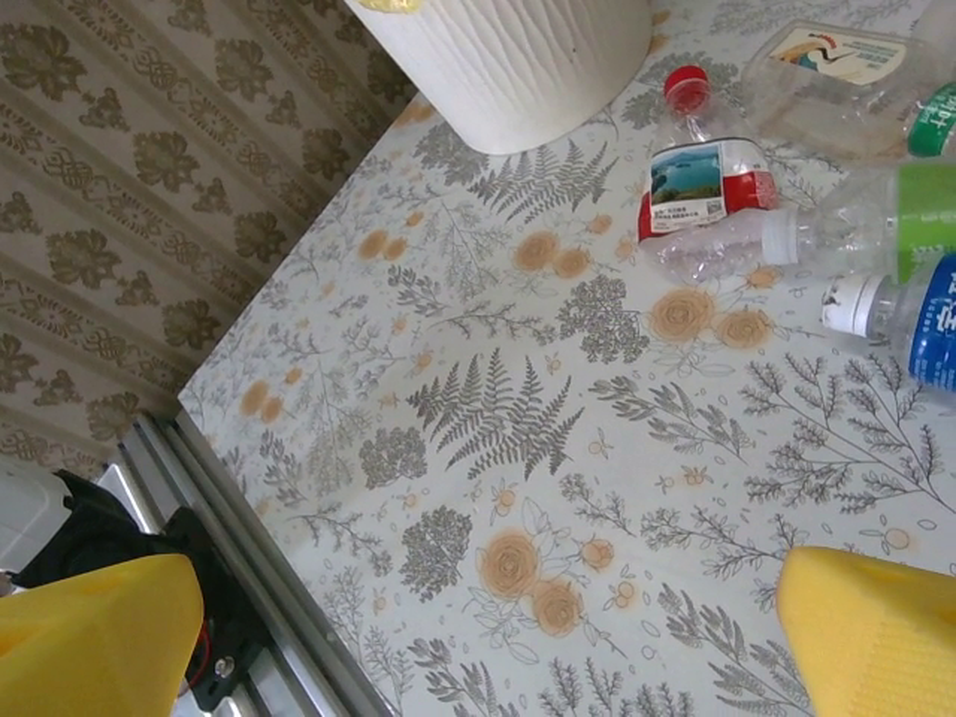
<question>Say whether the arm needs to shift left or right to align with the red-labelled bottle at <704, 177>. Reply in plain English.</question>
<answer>To grasp the red-labelled bottle at <704, 177>, the jaws have to slide right.</answer>
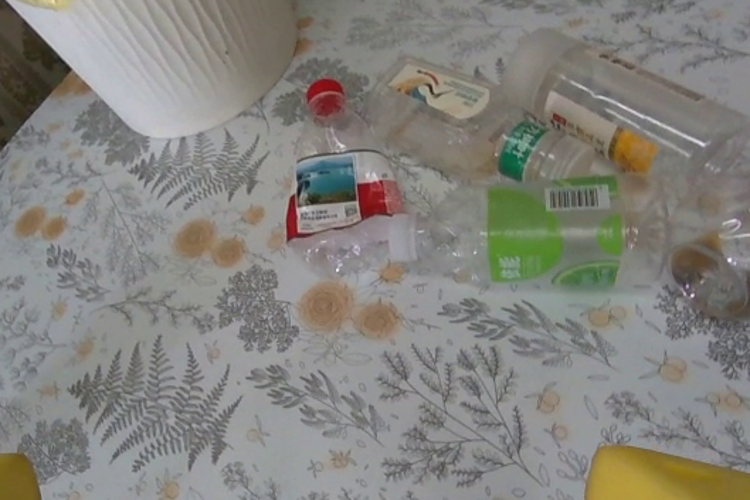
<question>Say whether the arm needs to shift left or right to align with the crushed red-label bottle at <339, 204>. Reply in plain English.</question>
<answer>To grasp the crushed red-label bottle at <339, 204>, the jaws have to slide right.</answer>
